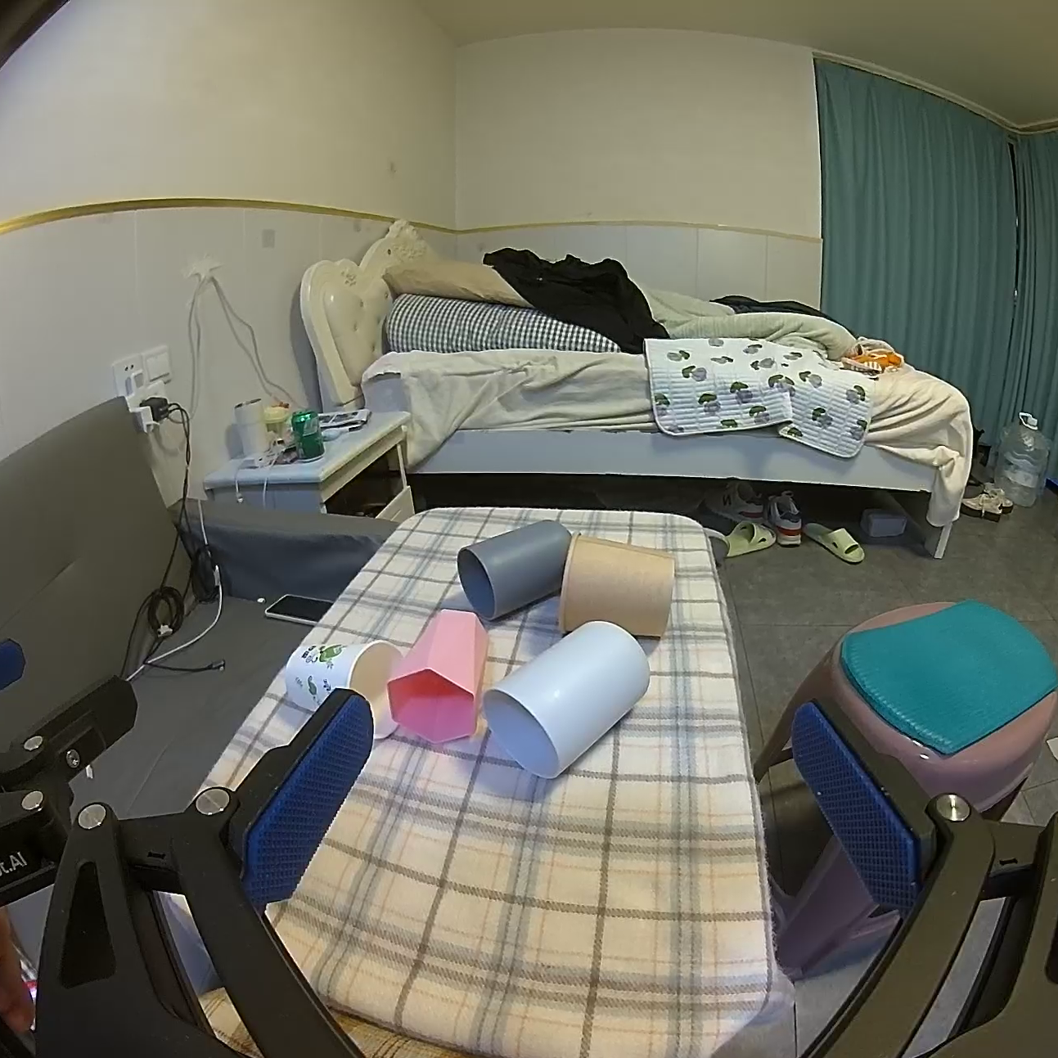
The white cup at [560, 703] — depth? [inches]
Looks like 12 in.
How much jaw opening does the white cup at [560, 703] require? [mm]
That'd be about 66 mm.
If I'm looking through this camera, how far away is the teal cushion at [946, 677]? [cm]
Approximately 42 cm.
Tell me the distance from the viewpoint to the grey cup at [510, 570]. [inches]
Depth: 17 in.
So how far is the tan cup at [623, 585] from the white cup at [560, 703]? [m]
I'd say 0.13 m.
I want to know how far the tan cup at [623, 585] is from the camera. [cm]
Roughly 40 cm.
